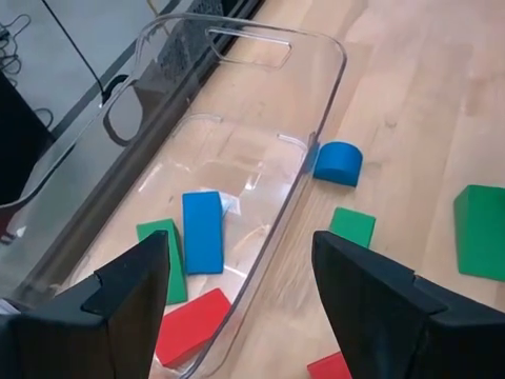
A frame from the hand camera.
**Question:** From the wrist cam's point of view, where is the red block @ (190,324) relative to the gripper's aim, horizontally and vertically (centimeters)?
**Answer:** 2.3 cm to the left, 11.8 cm down.

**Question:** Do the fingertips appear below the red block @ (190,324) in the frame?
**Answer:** No.

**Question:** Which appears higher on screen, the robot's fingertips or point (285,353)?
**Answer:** The robot's fingertips.

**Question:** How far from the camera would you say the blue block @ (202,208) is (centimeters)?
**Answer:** Approximately 27.6 cm.

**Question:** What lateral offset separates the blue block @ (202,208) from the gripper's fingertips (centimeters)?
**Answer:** 1.6 cm to the left.

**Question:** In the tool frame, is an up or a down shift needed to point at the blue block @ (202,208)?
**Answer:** Down.

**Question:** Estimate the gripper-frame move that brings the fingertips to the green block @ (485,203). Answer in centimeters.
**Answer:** 18.7 cm to the right, 3.4 cm down, 12.8 cm forward.

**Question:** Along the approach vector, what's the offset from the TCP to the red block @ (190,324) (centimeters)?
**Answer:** Approximately 10.1 cm.

